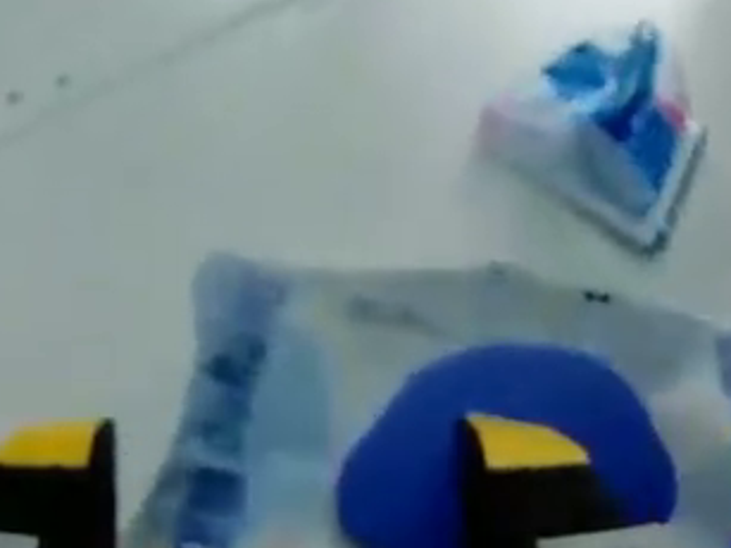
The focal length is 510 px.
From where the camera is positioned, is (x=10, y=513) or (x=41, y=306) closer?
(x=10, y=513)

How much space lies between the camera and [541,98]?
8.45 inches

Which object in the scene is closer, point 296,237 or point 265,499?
point 265,499

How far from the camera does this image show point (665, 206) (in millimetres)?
210

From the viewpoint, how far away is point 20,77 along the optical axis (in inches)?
9.44

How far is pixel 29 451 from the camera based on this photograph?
8.4 centimetres

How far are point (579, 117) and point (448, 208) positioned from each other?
0.068 m

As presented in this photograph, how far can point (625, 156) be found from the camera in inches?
7.25

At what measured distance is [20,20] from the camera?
0.283 meters

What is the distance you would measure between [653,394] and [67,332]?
0.682ft

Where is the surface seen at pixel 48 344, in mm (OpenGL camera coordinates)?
(-109, -28, -152)

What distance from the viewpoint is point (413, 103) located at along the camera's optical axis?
243mm

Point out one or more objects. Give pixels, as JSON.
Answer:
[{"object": "clear wipes pack", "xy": [453, 418]}]

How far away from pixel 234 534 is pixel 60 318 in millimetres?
101

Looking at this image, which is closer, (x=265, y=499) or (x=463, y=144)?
(x=265, y=499)

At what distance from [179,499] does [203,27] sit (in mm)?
271

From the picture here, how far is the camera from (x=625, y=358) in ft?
0.529

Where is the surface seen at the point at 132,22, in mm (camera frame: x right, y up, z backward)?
(-151, 165, -278)
